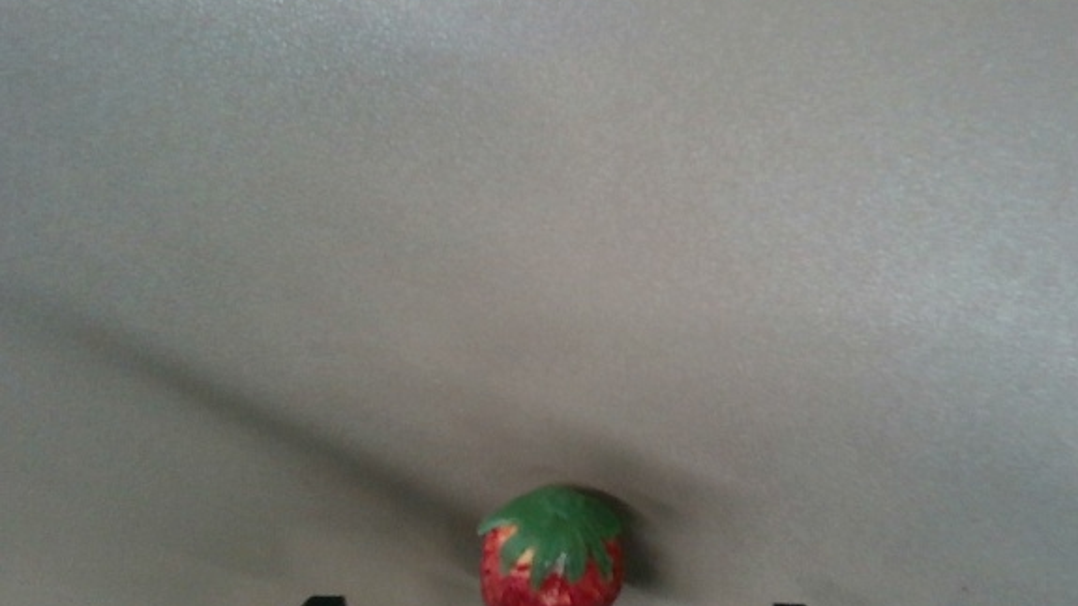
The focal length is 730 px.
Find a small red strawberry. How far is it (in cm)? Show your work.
Position in the image: (552, 573)
Opposite edges: (480, 568), (621, 561)
Span in pixels = √((621 - 480)² + (568 - 561)²) = 141 px
Physical span ≈ 3.0 cm
Depth = focal length · physical span / span in pixels = 730 · 3.0 / 141 = 15.5 cm
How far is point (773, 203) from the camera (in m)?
0.151
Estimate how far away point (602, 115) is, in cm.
14.7
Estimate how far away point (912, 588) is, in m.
0.172
